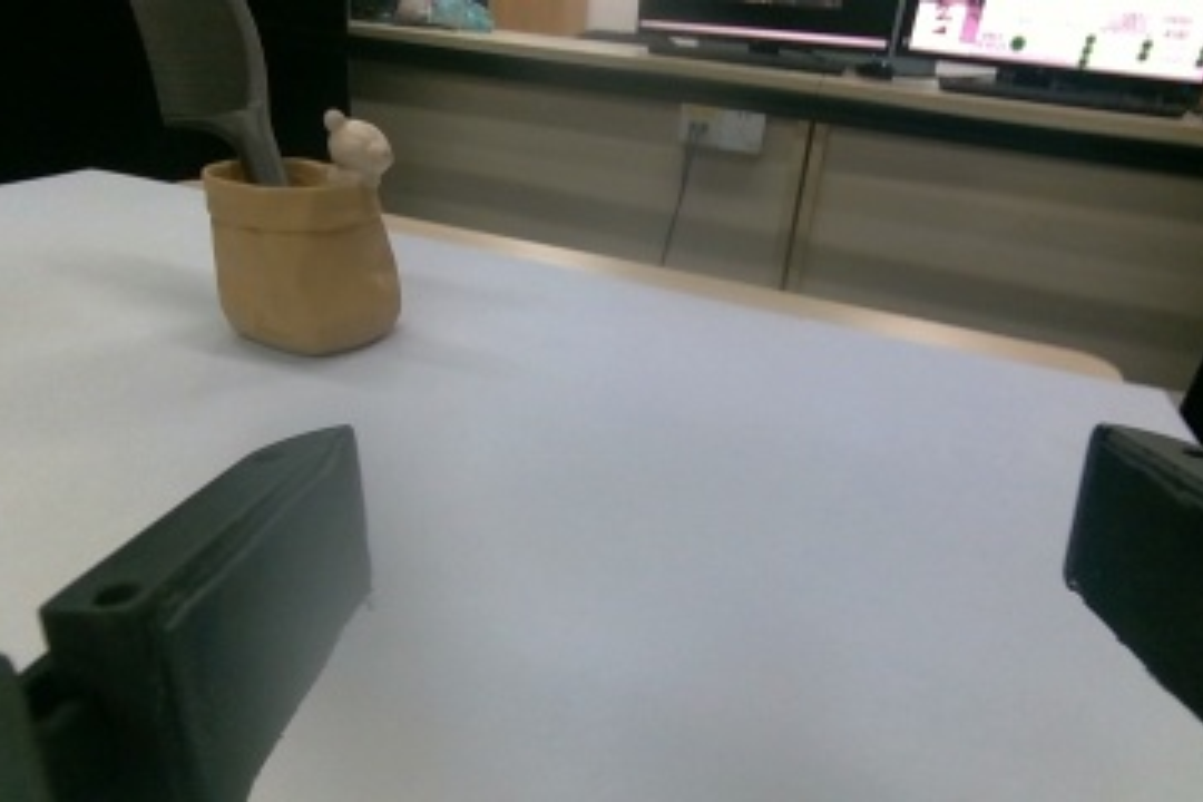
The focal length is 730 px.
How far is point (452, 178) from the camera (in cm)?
172.5
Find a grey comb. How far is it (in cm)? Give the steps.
Position in the image: (192, 41)
Opposite edges: (162, 106), (265, 77)
Span in the image = √((265 - 162)² + (106 - 77)²) = 107 px
Actual span ≈ 4.8 cm
Distance from the camera = focal length × actual span / span in the image = 730 × 4.8 / 107 = 32.7 cm
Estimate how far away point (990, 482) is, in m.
0.293
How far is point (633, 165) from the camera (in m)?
1.561
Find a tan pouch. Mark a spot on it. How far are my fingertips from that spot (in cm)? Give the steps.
Where the fingertips would meet: pixel (707, 442), depth ≈ 11.2 cm
Tan pouch: pixel (305, 258), depth ≈ 32.1 cm
Forward = object depth - fingertip depth = 32.1 - 11.2 = 20.9 cm
Right of the fingertips ≈ -16.2 cm
Down from the fingertips ≈ -6.9 cm
Straight-line distance = √(forward² + right² + down²) = √(20.9² + (-16.2)² + (-6.9)²) = 27.3 cm
